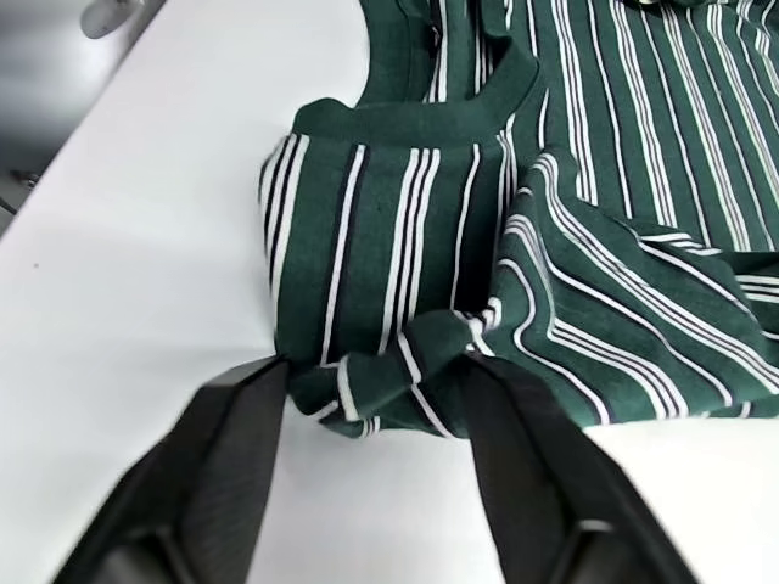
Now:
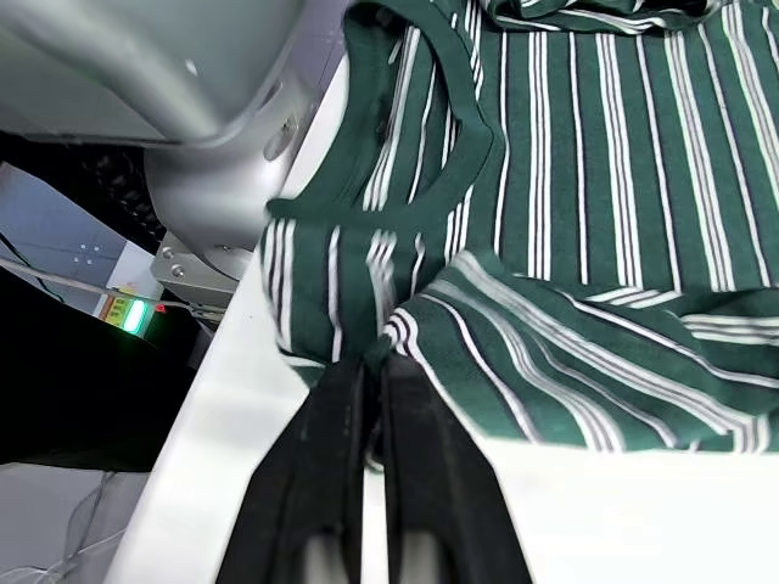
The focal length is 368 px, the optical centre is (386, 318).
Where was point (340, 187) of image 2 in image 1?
moved
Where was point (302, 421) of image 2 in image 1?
on the gripper
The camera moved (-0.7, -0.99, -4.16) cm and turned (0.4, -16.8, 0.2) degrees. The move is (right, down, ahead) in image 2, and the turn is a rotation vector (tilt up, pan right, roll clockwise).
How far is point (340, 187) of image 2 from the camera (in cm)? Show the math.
Match in image 1: it moved, so can't triangulate
Depth by eye ≈ 16.5 cm
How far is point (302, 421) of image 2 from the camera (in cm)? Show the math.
Match in image 1: it moves with the camera, so can't triangulate
Depth by eye ≈ 6.9 cm
